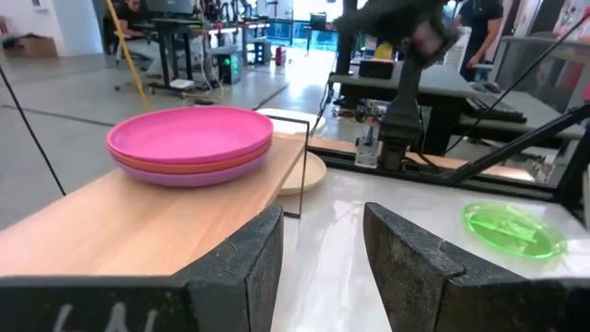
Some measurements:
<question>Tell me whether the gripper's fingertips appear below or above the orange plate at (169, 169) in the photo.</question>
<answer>The gripper's fingertips appear below the orange plate at (169, 169) in the photo.</answer>
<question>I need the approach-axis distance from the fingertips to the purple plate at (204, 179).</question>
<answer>196 mm from the fingertips.</answer>
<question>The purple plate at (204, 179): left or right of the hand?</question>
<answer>I'd say left.</answer>
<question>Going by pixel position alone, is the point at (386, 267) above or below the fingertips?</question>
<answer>The point at (386, 267) appears below the fingertips in the image.</answer>
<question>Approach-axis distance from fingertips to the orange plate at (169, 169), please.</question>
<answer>About 184 mm, forward only.</answer>
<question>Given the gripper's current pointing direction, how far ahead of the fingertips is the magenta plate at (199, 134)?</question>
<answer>296 mm from the fingertips.</answer>
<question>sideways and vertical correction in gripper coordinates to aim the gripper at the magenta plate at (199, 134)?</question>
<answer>Move the gripper 143 mm left and 37 mm down.</answer>
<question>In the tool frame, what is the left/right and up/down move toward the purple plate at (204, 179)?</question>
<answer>The alignment correction needed for the purple plate at (204, 179) in the gripper frame is 110 mm left and 62 mm down.</answer>
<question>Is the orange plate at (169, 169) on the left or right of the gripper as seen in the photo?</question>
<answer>I'd say left.</answer>
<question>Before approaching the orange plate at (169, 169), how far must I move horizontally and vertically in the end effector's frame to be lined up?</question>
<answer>To center the orange plate at (169, 169) on the tool axis, the gripper moves 140 mm left and 47 mm down.</answer>
